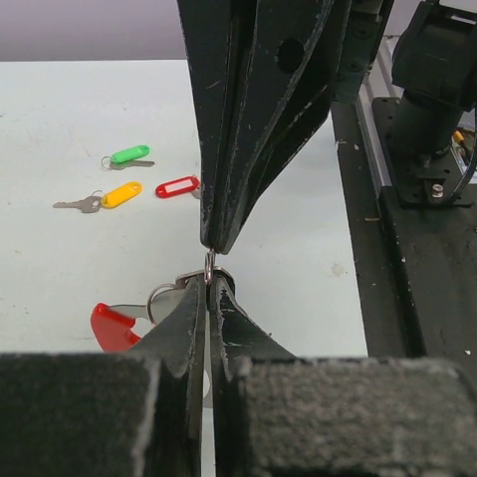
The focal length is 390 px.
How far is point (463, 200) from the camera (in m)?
0.382
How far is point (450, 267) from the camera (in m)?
0.337
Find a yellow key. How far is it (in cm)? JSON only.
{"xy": [125, 192], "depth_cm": 42.7}
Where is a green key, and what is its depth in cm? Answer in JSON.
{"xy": [136, 152], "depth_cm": 47.3}
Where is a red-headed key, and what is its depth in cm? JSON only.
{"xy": [183, 185], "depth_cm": 43.0}
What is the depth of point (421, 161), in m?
0.415
